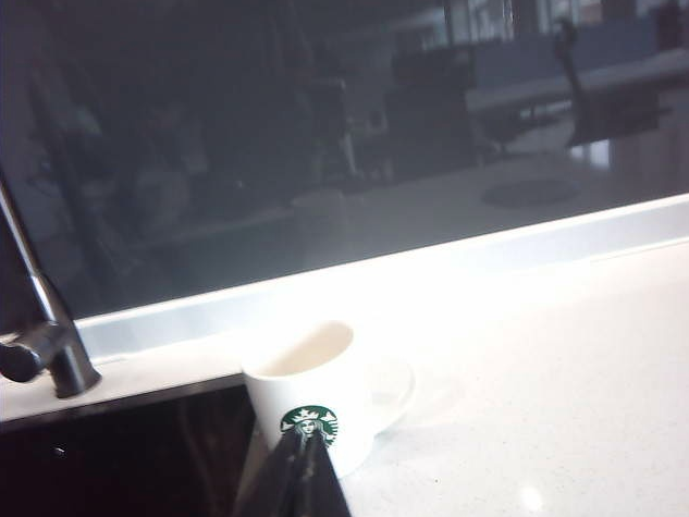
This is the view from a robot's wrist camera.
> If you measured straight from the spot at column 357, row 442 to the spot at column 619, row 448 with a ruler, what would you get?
The straight-line distance between the spot at column 357, row 442 and the spot at column 619, row 448 is 6.6 inches.
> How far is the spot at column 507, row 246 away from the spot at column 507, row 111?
In the real scene, the spot at column 507, row 246 and the spot at column 507, row 111 are separated by 6.1 inches, point to point.
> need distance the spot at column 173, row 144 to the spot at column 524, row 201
The distance separating the spot at column 173, row 144 and the spot at column 524, row 201 is roughly 16.3 inches.
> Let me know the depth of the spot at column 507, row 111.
The spot at column 507, row 111 appears at a camera distance of 22.0 inches.
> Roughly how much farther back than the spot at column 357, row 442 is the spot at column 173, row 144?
Taking the spot at column 357, row 442 as the reference, the spot at column 173, row 144 is farther away by 8.7 inches.
